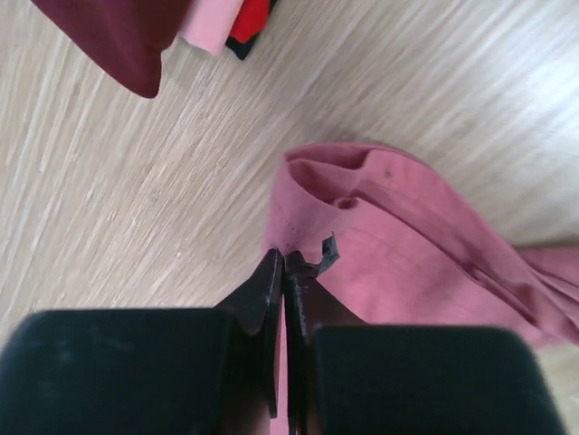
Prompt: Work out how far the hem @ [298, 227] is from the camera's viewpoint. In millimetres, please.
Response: 169 mm

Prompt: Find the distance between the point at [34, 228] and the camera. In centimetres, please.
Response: 29.8 cm

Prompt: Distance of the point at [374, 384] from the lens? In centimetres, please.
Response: 3.1 cm

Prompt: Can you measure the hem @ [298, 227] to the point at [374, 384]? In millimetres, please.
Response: 139 mm

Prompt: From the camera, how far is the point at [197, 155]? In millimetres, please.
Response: 218 mm

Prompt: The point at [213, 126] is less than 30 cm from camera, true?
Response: yes

